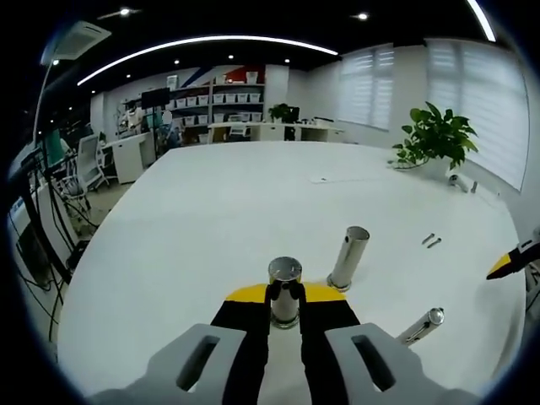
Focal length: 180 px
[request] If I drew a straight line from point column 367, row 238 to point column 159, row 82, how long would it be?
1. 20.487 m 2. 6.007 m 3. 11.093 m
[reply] 2
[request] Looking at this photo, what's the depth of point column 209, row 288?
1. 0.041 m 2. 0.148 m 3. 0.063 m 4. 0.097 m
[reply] 2
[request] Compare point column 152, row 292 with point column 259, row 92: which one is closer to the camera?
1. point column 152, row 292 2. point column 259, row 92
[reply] 1
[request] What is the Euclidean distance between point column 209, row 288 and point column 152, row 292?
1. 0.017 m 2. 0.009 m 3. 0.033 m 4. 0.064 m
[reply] 4
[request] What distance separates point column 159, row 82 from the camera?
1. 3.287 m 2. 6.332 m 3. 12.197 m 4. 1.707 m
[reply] 1
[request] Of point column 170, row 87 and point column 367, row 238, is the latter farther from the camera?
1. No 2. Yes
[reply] 1
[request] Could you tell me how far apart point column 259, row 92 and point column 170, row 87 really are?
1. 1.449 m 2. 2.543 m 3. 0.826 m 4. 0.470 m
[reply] 2
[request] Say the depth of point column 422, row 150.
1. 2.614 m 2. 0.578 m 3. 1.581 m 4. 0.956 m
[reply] 2
